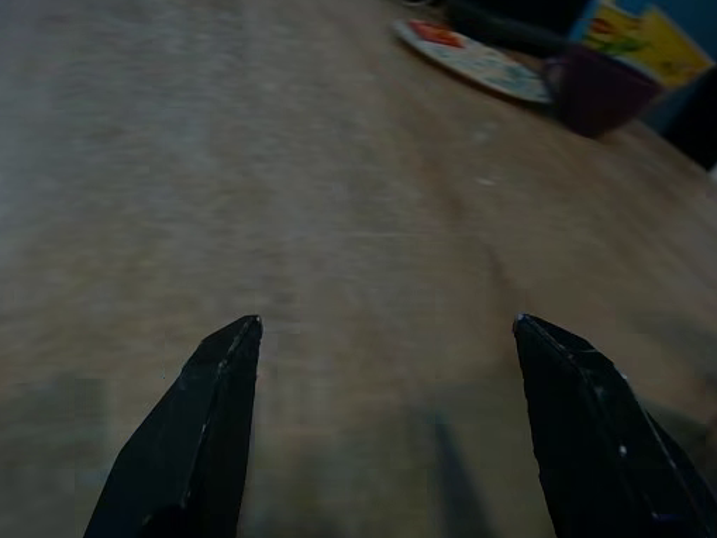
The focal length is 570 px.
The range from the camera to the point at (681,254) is 36 centimeters.
